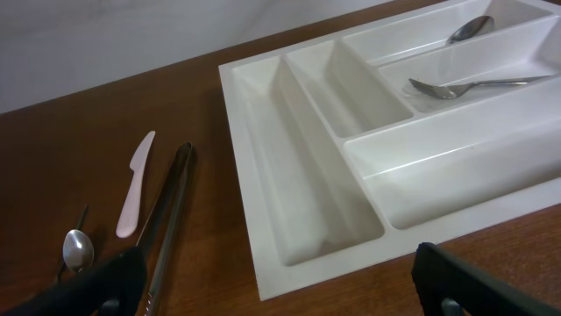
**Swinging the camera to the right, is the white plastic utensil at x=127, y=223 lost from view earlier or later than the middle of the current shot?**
earlier

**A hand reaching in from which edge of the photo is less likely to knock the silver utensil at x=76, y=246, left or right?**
right

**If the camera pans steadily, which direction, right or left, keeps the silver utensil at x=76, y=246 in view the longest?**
left

